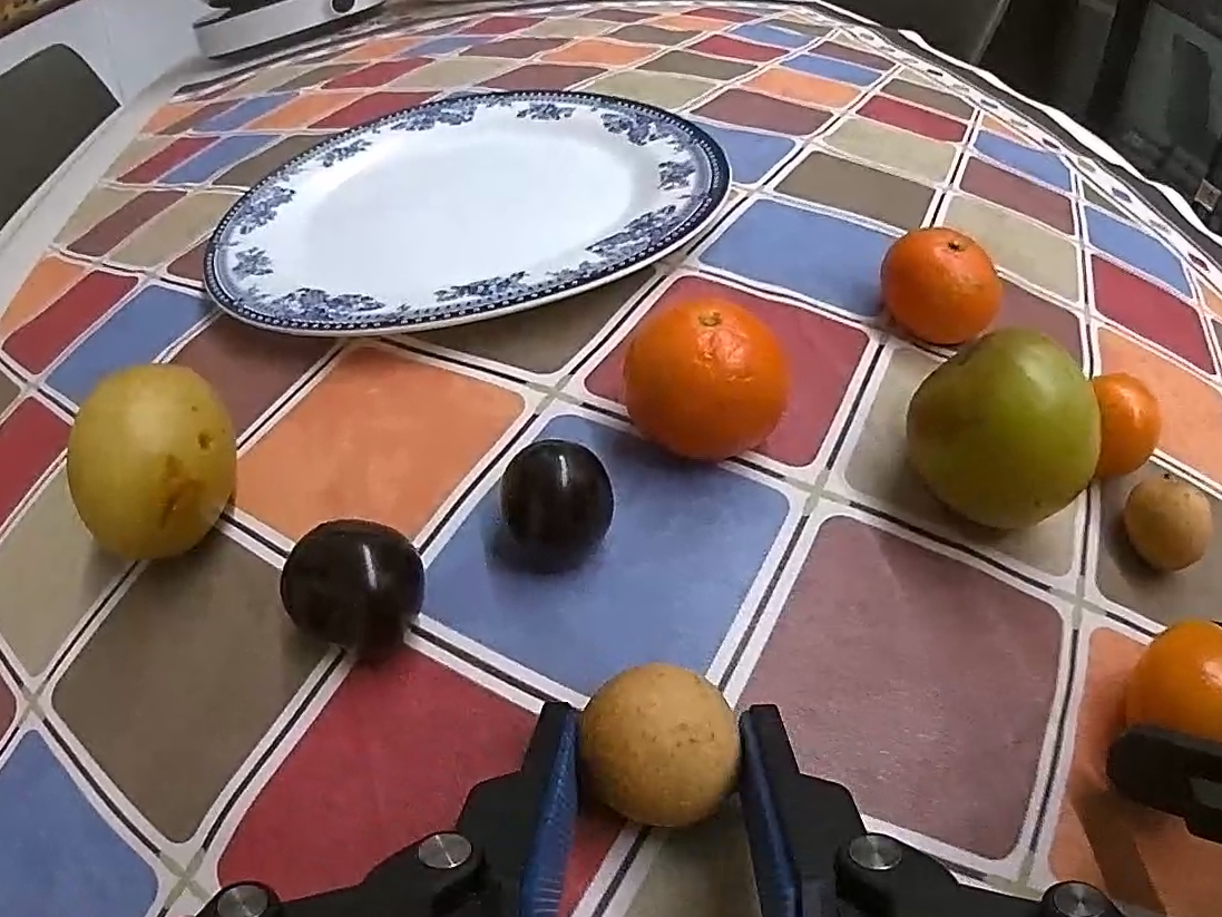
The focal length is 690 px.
[request] What horizontal direction, left or right, takes the empty blue-rimmed white plate at pixel (556, 285) to the yellow pear in this picture? Format: JSON
[reply] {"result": "left"}
[request] Which is it in the photo: is the green apple to the left or to the right of the empty blue-rimmed white plate at pixel (556, 285)? Format: JSON
[reply] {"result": "right"}
[request] In the picture, would the yellow pear be moved right or left to get to the small tan round fruit at pixel (658, 744)? Format: JSON
[reply] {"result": "right"}
